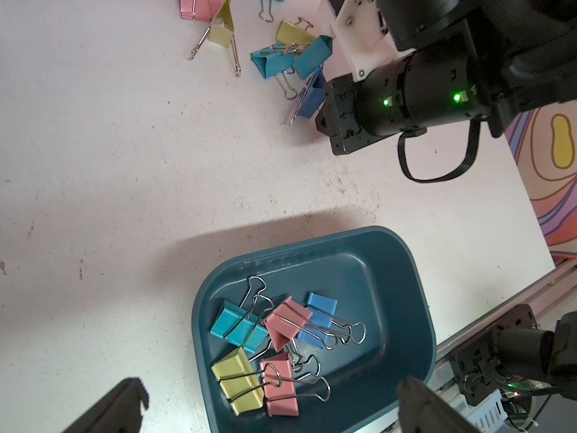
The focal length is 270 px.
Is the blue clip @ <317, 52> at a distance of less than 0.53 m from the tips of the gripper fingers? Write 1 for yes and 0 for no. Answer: 1
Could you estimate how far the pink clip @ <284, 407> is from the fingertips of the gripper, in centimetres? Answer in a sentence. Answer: Right now, the pink clip @ <284, 407> is 21.0 cm from the gripper tips.
